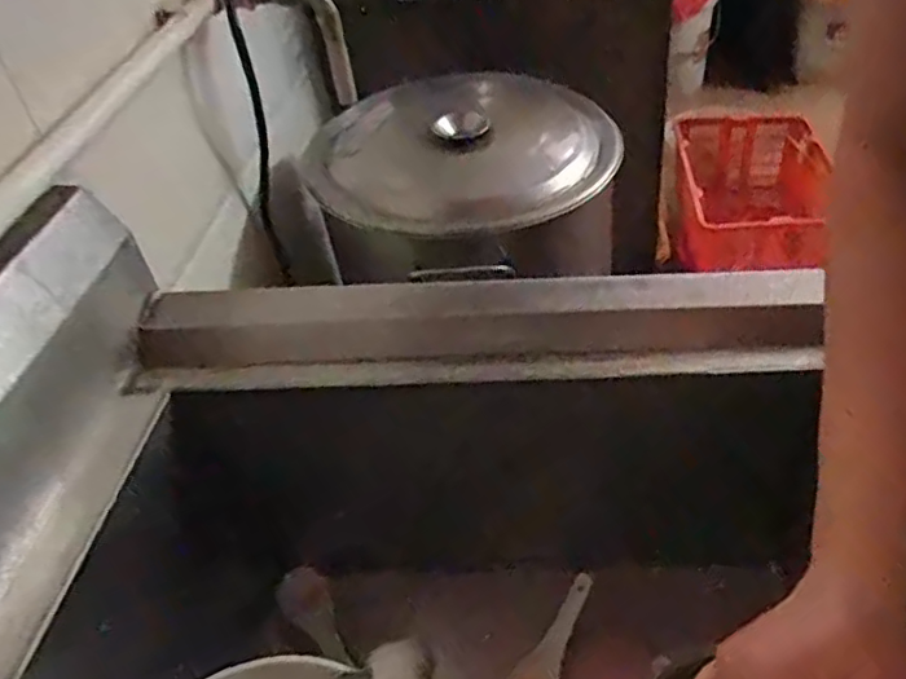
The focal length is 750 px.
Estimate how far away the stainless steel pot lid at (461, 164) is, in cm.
85.5
